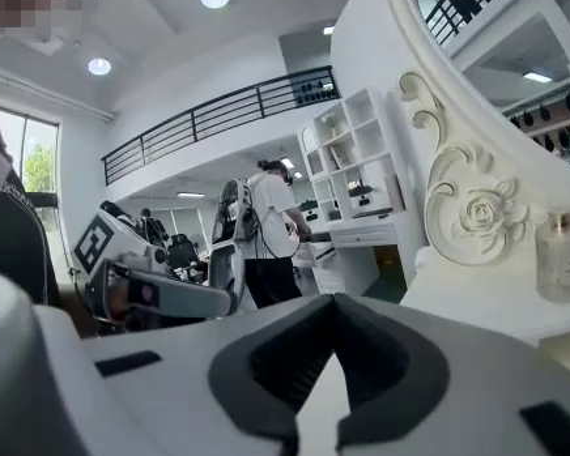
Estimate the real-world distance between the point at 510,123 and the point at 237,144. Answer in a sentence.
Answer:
As the crow flies, the point at 510,123 to the point at 237,144 is 404 cm.
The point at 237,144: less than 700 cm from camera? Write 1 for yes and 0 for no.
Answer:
1
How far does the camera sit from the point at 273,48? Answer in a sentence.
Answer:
In this image, the depth of the point at 273,48 is roughly 339 cm.
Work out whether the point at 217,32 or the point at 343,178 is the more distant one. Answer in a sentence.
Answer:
Of the point at 217,32 and the point at 343,178, the camera is farther from the point at 217,32.
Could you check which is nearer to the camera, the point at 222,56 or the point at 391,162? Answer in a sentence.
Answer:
Of the point at 222,56 and the point at 391,162, the shallower in depth is the point at 391,162.
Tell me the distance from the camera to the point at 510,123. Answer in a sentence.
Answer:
Looking through the camera, the point at 510,123 is about 12 cm away.
